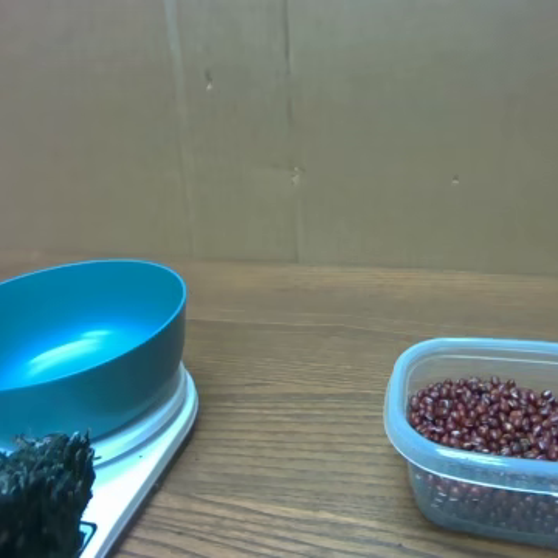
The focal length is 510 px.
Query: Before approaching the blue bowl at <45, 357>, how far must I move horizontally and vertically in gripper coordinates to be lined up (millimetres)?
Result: left 229; down 146
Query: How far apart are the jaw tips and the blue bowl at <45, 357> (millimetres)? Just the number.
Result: 370
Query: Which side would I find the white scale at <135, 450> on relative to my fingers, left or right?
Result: left
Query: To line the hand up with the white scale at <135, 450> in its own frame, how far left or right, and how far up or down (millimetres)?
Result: left 133; down 165
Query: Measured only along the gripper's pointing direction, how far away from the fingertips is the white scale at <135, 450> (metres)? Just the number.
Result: 0.174
